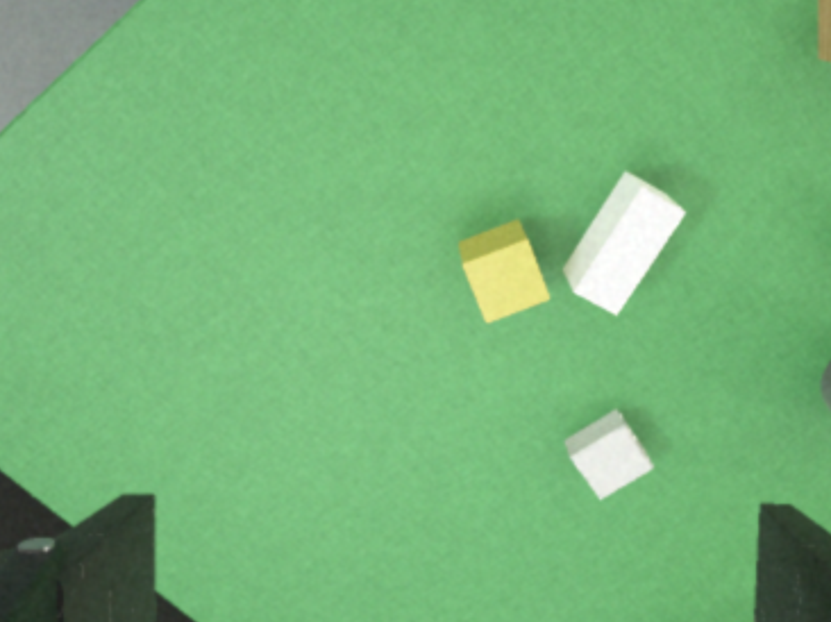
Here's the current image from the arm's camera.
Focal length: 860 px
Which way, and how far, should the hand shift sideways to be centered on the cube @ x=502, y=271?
Right 20 millimeters.
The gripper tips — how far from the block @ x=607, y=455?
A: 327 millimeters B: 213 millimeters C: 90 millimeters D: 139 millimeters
A
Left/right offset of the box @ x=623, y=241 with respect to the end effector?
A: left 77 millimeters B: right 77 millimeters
B
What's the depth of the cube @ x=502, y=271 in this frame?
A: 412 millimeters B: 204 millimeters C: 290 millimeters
A
